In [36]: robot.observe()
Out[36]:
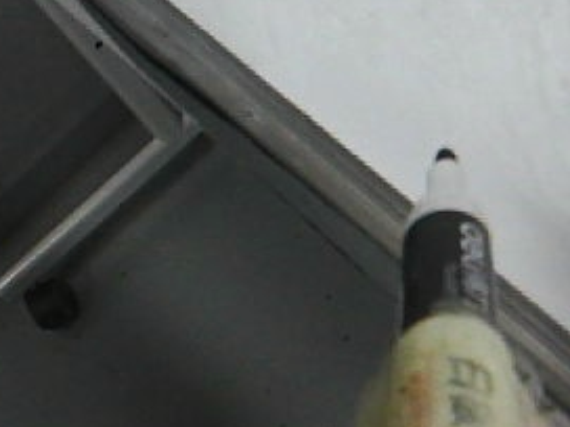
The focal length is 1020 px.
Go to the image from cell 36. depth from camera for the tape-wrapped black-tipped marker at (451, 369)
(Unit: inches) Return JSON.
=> {"value_in": 5.0}
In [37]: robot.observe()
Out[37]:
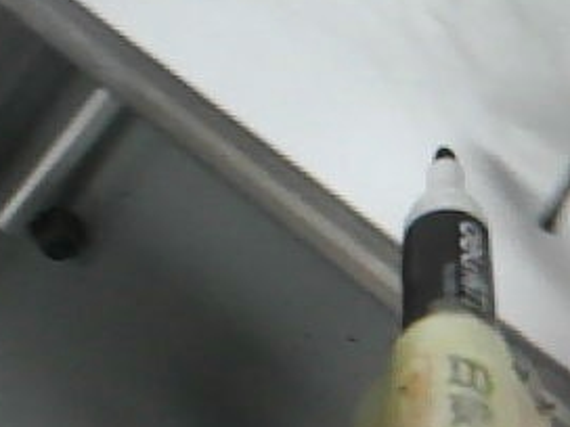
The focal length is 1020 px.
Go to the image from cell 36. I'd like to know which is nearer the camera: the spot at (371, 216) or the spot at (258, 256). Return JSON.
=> {"value": "spot at (371, 216)"}
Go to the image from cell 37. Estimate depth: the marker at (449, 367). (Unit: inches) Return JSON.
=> {"value_in": 5.1}
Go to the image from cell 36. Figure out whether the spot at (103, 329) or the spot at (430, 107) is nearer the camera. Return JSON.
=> {"value": "spot at (430, 107)"}
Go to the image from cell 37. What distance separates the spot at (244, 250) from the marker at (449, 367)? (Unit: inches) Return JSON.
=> {"value_in": 44.2}
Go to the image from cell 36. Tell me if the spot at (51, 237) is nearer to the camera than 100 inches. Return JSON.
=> {"value": true}
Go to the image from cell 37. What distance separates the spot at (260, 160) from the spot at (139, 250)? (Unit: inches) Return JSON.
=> {"value_in": 41.6}
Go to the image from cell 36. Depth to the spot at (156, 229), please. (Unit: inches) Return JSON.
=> {"value_in": 54.5}
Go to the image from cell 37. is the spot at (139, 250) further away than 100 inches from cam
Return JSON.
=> {"value": false}
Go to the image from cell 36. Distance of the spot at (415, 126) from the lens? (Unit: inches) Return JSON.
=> {"value_in": 11.8}
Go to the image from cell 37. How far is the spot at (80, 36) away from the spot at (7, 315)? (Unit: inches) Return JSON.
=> {"value_in": 44.0}
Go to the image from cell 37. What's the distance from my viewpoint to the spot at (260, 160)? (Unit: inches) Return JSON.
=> {"value_in": 10.5}
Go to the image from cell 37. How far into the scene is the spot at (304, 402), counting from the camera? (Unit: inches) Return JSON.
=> {"value_in": 45.7}
